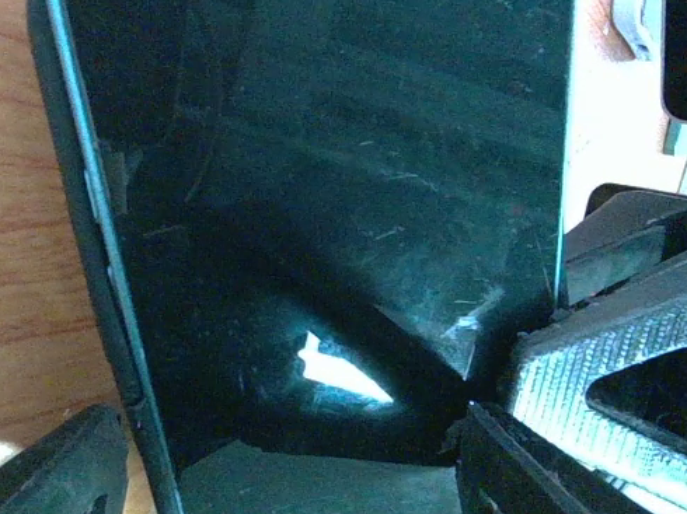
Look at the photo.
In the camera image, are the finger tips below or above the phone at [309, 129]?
below

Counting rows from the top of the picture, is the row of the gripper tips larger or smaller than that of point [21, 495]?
smaller

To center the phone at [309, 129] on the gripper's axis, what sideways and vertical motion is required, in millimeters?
2 mm to the right and 52 mm up

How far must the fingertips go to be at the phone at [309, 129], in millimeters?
approximately 53 mm

